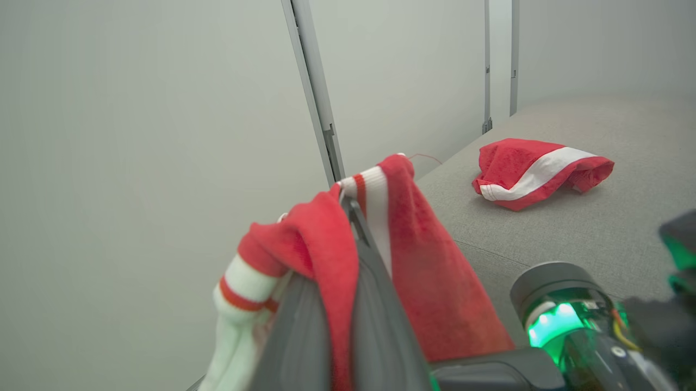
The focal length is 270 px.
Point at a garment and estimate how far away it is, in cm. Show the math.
Position in the image: (528, 166)
Edge pixels: (538, 201), (548, 143)
Apparent span = √((548 − 538)² + (201 − 143)²) = 59 px
True span ≈ 10.0 cm
Depth = focal length × true span / apparent span = 270 × 10.0 / 59 = 45.8 cm
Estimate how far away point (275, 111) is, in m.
0.630
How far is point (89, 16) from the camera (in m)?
0.382
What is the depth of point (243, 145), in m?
0.589
